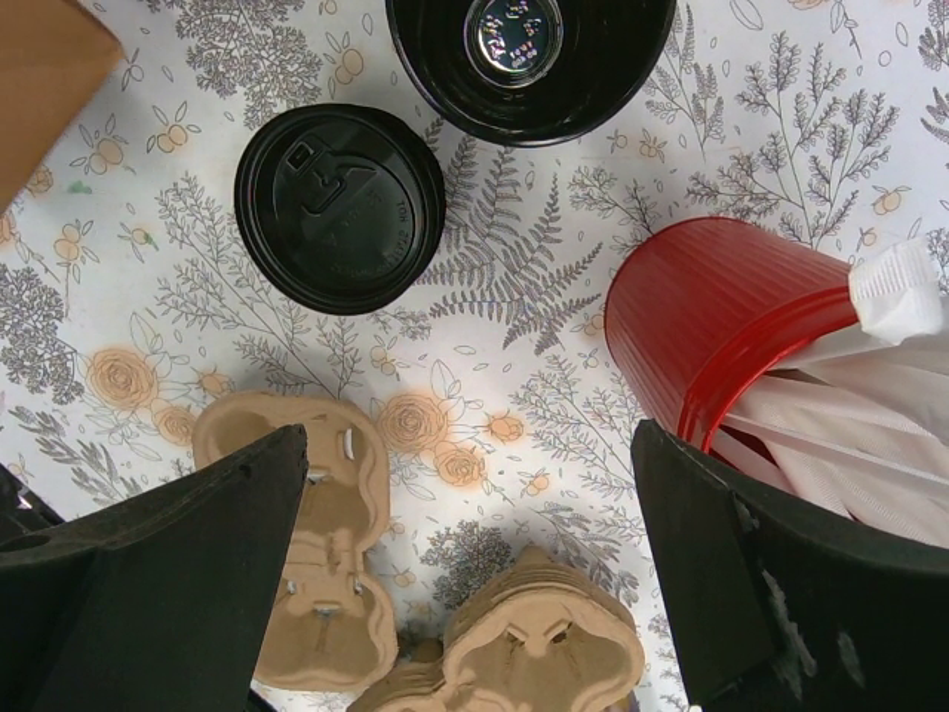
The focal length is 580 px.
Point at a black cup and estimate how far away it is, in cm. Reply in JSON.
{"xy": [522, 73], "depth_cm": 26.7}
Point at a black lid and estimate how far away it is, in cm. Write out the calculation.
Pixel: (337, 189)
Opposite edges: (236, 209), (445, 209)
Apparent span = 445 - 236 = 209 px
Real span ≈ 9.6 cm
Depth = focal length * real span / apparent span = 580 * 9.6 / 209 = 26.6 cm
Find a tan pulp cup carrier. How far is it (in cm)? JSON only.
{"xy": [331, 629], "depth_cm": 39.5}
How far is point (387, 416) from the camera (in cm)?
34.9
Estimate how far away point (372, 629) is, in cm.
36.0
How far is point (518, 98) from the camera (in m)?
0.264
